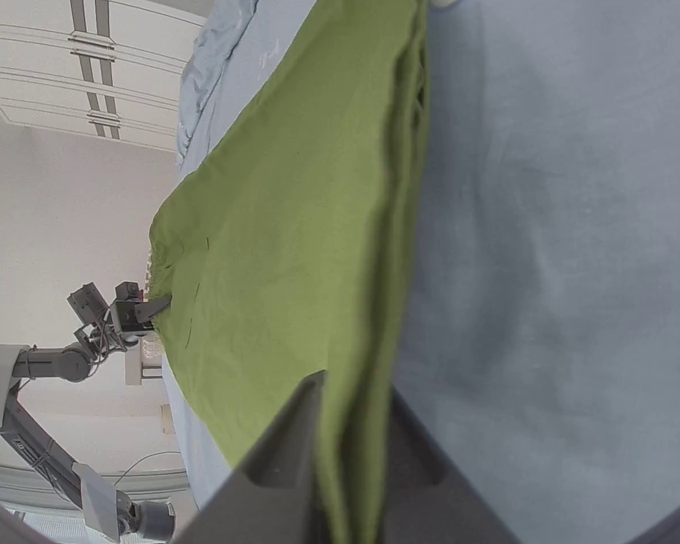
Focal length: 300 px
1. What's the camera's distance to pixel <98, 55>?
Around 950 mm.
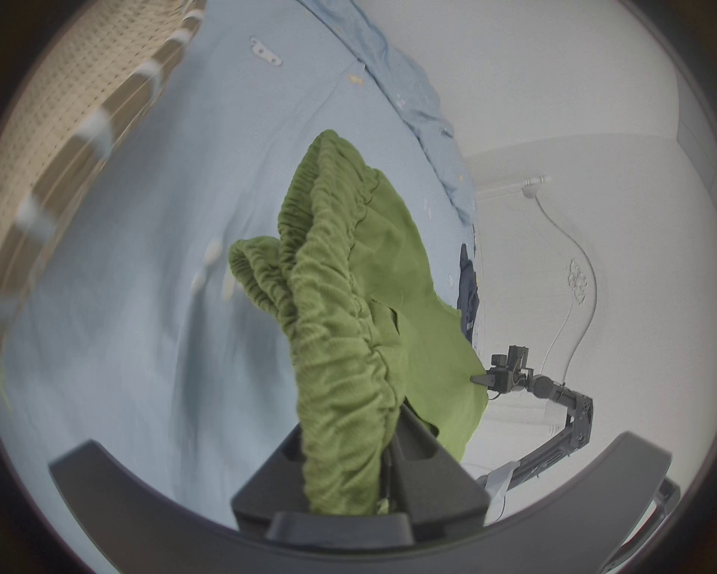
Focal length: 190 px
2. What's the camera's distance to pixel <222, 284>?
Around 104 mm.
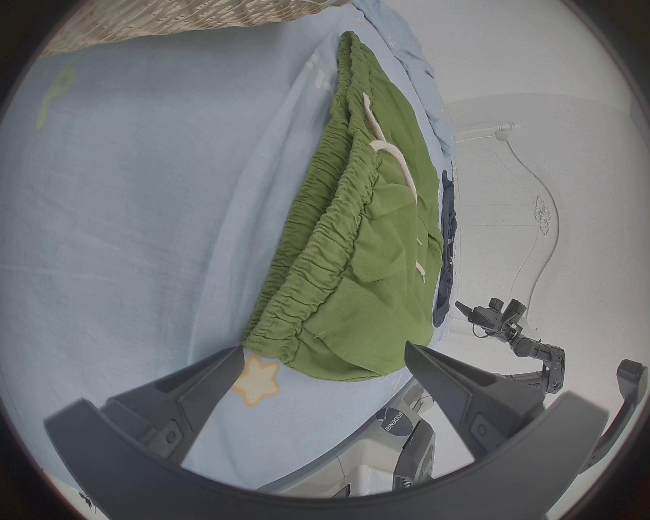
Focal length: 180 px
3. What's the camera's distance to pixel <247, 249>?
Around 88 mm.
